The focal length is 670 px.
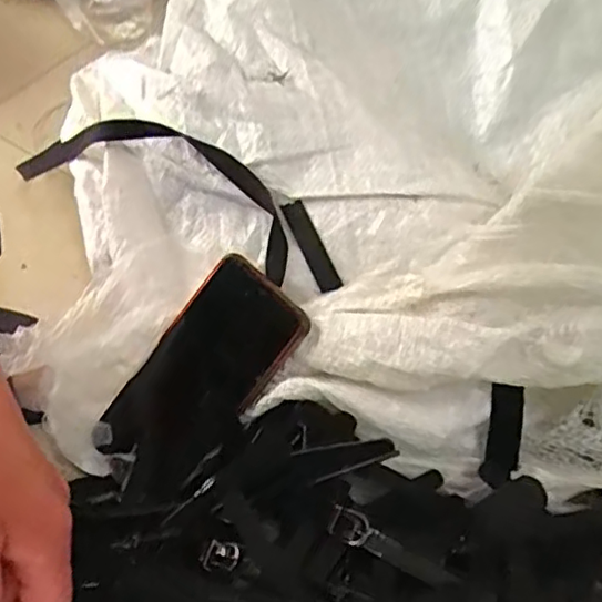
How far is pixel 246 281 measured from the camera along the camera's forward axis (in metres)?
0.423

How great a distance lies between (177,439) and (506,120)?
0.308 meters

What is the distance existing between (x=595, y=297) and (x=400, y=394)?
0.377ft

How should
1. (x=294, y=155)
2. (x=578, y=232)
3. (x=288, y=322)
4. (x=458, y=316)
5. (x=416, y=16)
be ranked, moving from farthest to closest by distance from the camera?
(x=416, y=16)
(x=294, y=155)
(x=288, y=322)
(x=458, y=316)
(x=578, y=232)

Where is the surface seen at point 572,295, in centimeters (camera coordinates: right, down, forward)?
(12.9, -0.2, 32.4)

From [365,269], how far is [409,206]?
0.047 m

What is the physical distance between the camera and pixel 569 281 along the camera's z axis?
0.324 metres

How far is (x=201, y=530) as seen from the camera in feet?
1.177

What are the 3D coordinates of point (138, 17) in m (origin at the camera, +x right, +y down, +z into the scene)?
(-0.183, -0.317, 0.756)

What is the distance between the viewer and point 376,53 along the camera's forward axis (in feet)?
1.604

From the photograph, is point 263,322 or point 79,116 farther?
point 79,116

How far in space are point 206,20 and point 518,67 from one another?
0.236m

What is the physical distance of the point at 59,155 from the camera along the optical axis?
1.690 feet

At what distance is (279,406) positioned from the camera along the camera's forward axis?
1.310 ft

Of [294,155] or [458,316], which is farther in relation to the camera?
[294,155]

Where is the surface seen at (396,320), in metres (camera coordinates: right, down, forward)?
(0.054, 0.011, 0.380)

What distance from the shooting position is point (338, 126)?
45.1 cm

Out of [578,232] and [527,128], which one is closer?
[578,232]

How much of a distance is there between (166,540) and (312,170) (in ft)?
0.794

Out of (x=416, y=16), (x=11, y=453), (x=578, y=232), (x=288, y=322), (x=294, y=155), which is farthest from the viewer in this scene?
(x=416, y=16)

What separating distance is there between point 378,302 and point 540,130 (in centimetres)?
18.9

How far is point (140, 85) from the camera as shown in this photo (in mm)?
493

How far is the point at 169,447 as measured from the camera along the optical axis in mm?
422
